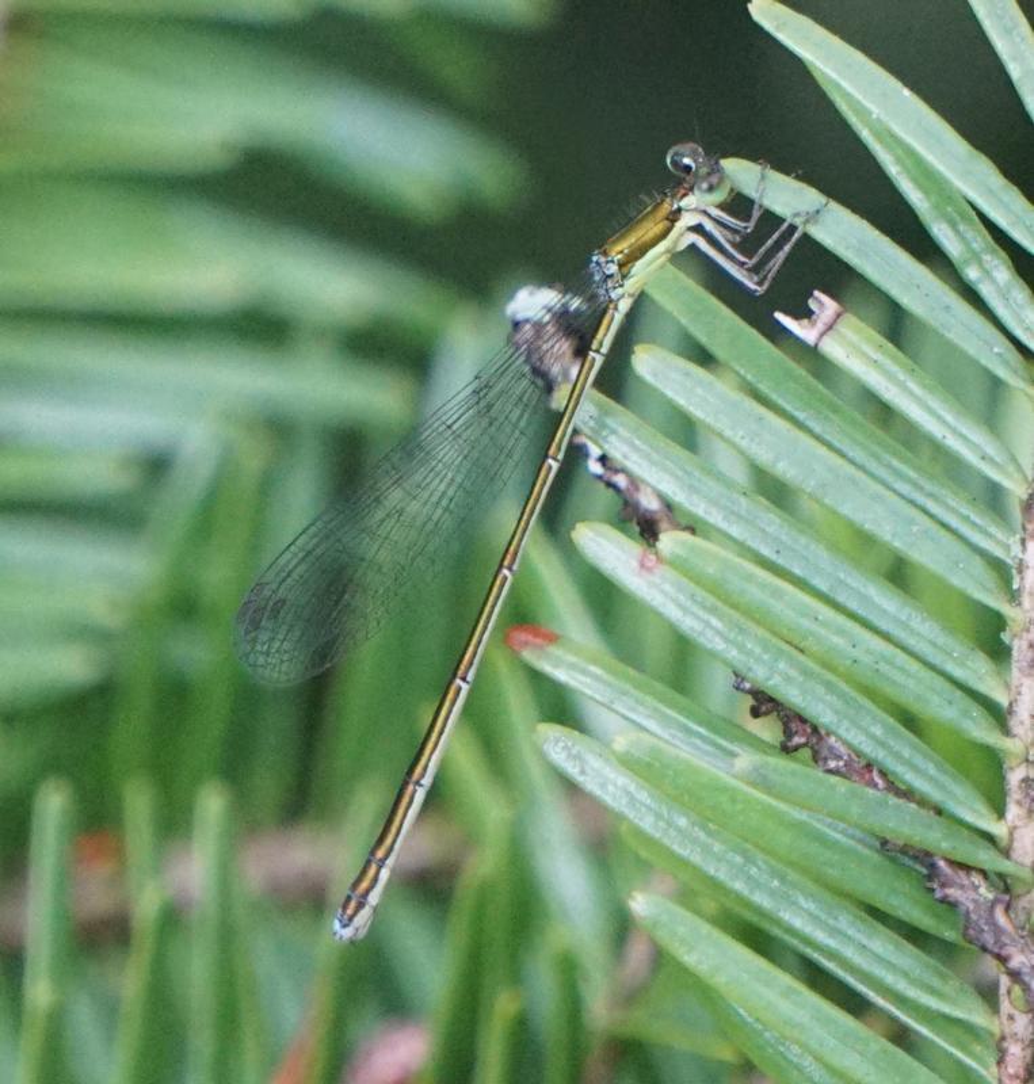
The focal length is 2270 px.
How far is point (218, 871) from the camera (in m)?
0.058
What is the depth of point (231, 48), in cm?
7.8
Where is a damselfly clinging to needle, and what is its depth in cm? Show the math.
Position in the image: (465, 469)
Opposite edges: (335, 935), (704, 155)
Size in pixels = √((704 - 335)² + (935 - 155)²) = 863 px
Physical size ≈ 2.9 cm
Depth = focal length × physical size / size in pixels = 2270 × 2.9 / 863 = 7.6 cm
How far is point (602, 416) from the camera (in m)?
0.056
